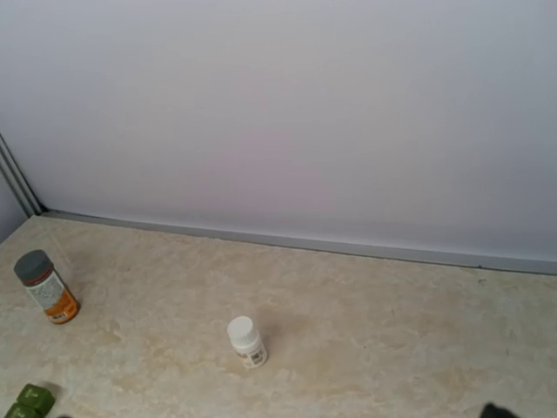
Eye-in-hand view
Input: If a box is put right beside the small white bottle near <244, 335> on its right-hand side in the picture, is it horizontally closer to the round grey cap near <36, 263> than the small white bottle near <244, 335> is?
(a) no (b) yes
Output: a
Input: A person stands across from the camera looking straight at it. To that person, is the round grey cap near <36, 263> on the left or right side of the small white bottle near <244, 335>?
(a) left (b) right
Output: b
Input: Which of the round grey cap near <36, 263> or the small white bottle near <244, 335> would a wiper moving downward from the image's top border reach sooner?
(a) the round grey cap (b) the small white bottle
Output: a
